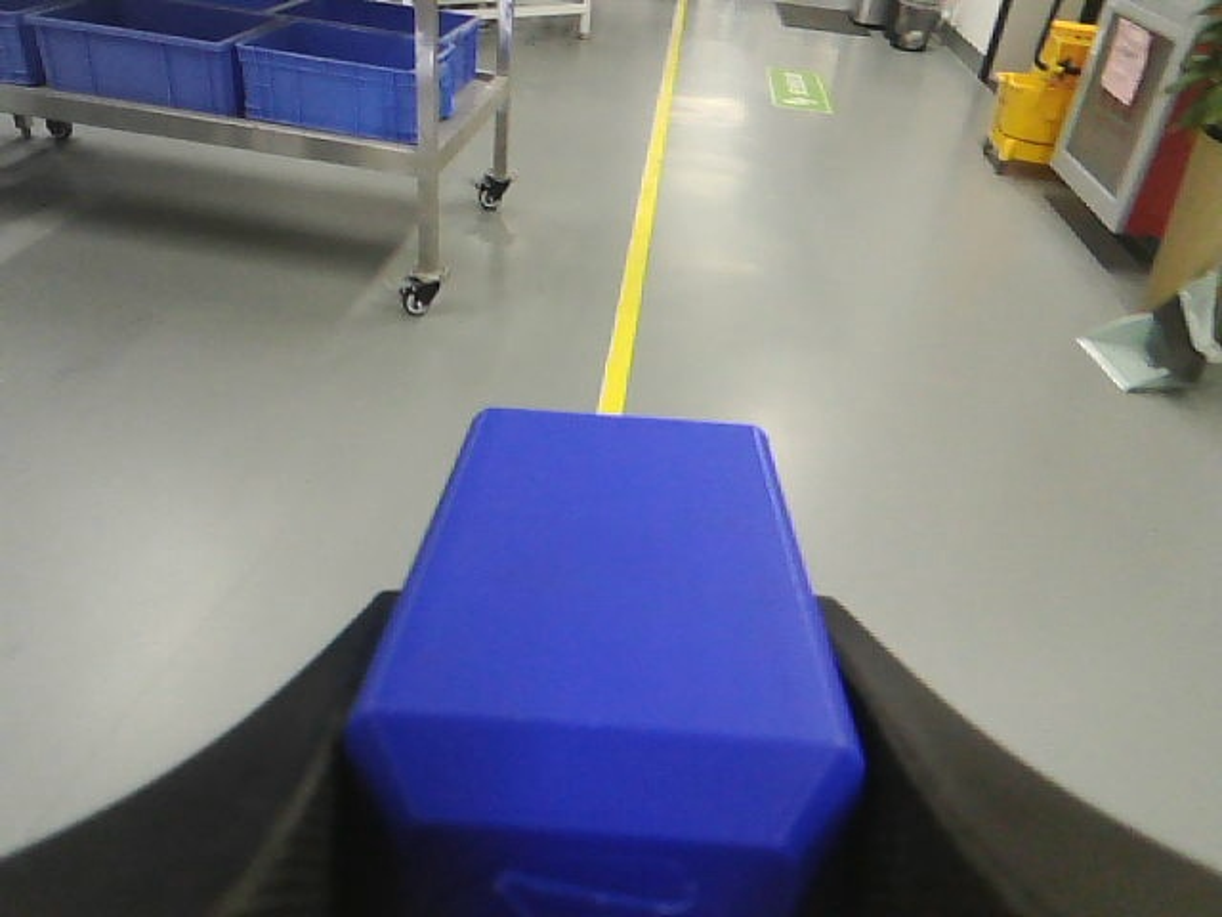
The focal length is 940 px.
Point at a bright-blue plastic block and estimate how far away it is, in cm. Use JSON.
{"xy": [600, 725], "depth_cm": 8.5}
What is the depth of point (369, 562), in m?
1.551
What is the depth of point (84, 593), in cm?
142.9
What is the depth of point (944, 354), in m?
2.381
